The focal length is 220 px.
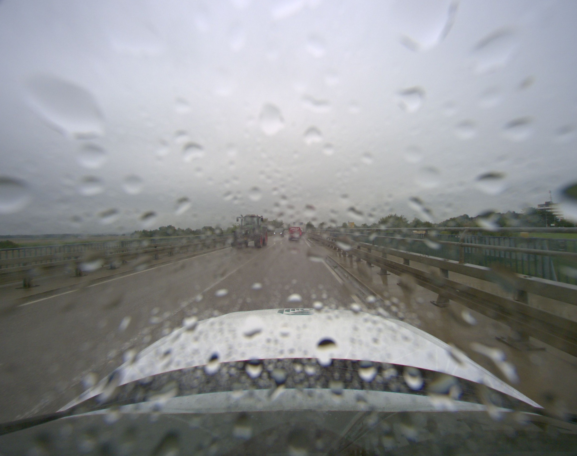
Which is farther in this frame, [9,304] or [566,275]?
[9,304]

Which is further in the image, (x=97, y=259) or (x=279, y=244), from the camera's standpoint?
(x=279, y=244)

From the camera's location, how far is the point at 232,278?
6590 millimetres

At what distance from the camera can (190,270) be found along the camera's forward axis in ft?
26.0

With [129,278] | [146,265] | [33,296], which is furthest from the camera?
[146,265]

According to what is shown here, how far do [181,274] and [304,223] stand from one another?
2259 inches

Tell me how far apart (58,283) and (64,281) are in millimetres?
416

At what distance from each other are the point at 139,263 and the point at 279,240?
20.6 meters

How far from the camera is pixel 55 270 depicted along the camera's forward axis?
6175 millimetres

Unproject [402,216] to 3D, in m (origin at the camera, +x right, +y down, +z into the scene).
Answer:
(35.40, -3.25, 69.45)

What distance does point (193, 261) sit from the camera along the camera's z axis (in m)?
10.3

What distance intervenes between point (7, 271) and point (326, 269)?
8.40 m

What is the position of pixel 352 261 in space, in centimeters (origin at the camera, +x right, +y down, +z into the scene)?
(252, 143, 907)

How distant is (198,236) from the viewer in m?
18.0

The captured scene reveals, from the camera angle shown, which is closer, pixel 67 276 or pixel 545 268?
pixel 545 268

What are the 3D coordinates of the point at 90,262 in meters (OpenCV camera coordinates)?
(-6.77, 1.18, 7.22)

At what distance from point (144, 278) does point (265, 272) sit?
12.4 feet

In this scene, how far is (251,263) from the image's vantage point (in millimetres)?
9312

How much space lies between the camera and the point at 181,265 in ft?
30.4

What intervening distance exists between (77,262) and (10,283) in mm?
1412

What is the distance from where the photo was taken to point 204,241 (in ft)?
53.3

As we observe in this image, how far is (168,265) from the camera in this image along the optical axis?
9.22 m

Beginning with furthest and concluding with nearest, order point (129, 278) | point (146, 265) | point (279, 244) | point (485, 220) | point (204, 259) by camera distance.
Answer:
point (485, 220) → point (279, 244) → point (204, 259) → point (146, 265) → point (129, 278)
